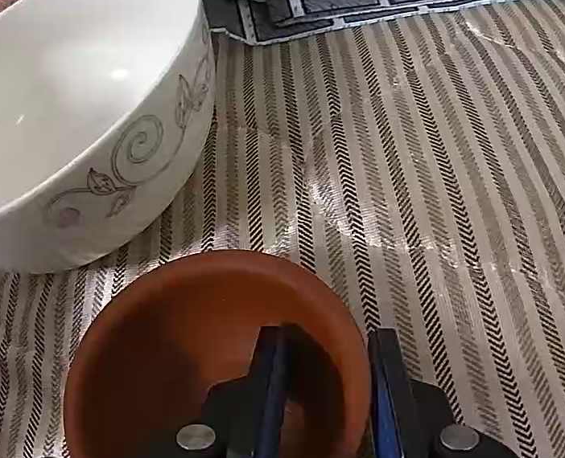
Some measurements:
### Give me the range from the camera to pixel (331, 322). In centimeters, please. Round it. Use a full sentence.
Measured from the camera, pixel (331, 322) is 10 centimeters away.

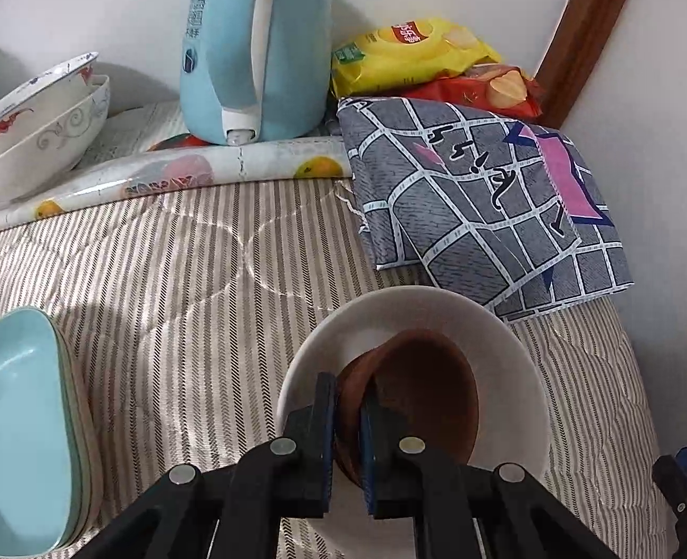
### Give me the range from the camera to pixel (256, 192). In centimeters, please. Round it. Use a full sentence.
Measured from the camera, pixel (256, 192) is 24 centimeters away.

